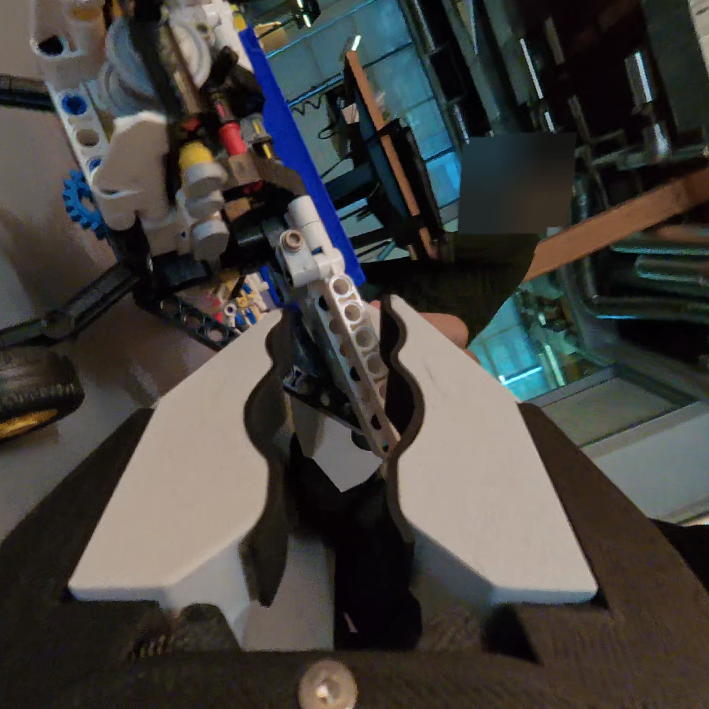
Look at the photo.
As for point <233, 439> and the white perforated plastic beam at <357, 342>, the farther away is the white perforated plastic beam at <357, 342>.
Point <103, 114> appears at a camera distance of 10.8 centimetres.
In the real scene, the white perforated plastic beam at <357, 342> and point <103, 114> are separated by 8.1 centimetres, point to point.
The estimated depth of point <662, 114> from the camera is 289.4 centimetres.
